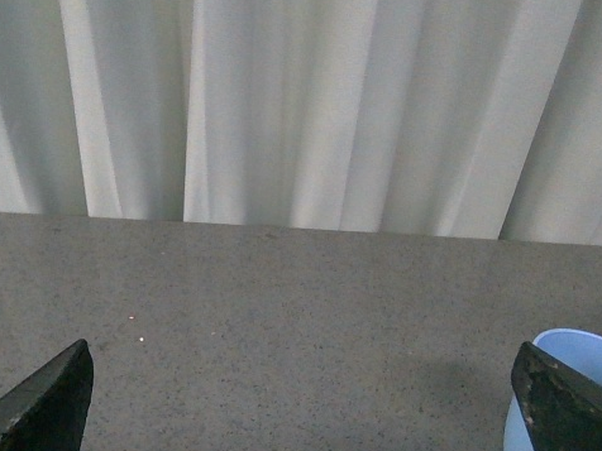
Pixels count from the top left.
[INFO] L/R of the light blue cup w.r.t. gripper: right
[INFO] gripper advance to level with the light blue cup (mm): 193
